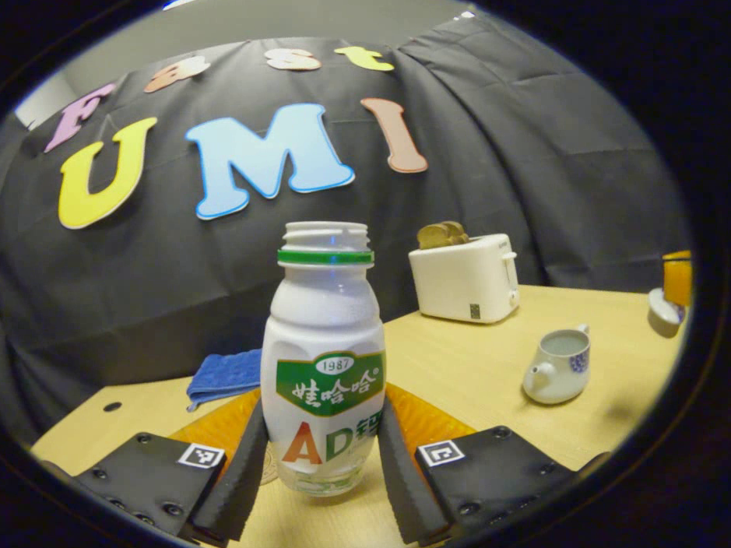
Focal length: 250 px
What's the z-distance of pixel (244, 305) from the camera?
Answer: The range from the camera to pixel (244, 305) is 424mm.
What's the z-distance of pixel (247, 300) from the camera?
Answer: The range from the camera to pixel (247, 300) is 425mm.
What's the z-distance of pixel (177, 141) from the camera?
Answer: The range from the camera to pixel (177, 141) is 350mm.
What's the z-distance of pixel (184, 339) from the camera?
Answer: The range from the camera to pixel (184, 339) is 378mm.
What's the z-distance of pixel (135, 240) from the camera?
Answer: The range from the camera to pixel (135, 240) is 330mm.
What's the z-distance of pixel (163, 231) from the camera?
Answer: The range from the camera to pixel (163, 231) is 355mm.
